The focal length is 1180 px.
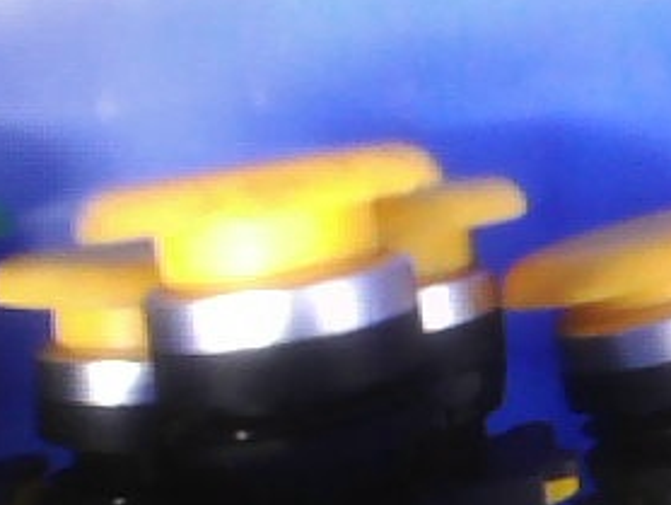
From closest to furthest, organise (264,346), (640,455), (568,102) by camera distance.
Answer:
(264,346)
(640,455)
(568,102)

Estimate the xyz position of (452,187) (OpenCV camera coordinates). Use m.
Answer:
(0.014, -0.008, 0.143)

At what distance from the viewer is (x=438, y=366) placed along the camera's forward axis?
144mm

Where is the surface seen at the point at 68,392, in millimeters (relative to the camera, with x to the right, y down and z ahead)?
(-32, 17, 146)

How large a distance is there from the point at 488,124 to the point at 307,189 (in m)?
0.07

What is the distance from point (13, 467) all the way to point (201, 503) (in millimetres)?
45

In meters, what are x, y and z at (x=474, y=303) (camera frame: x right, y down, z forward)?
(0.017, 0.006, 0.145)

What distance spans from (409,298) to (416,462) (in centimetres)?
1.7

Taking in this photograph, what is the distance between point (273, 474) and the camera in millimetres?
118

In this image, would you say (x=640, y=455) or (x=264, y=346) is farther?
(x=640, y=455)

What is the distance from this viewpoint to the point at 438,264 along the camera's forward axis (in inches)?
5.64

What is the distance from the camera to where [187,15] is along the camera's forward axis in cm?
17.4

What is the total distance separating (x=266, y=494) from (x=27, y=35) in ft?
0.29

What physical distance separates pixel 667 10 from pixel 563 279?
5.1 cm

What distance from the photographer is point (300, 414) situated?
0.12 m

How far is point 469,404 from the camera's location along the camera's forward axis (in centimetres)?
14.6

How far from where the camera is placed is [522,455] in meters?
0.15

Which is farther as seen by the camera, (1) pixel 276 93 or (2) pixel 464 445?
(1) pixel 276 93

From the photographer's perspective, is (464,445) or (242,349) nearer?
(242,349)

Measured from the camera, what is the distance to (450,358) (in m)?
0.14

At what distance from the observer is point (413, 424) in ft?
0.40

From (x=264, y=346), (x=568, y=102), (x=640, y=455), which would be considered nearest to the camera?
(x=264, y=346)
